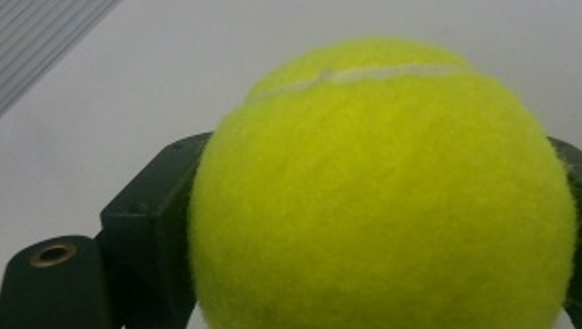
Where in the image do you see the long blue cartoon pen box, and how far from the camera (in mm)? not in the image
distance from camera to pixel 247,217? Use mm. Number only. 65
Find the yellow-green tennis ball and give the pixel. 380,230
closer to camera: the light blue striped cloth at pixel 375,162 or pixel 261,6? not in view
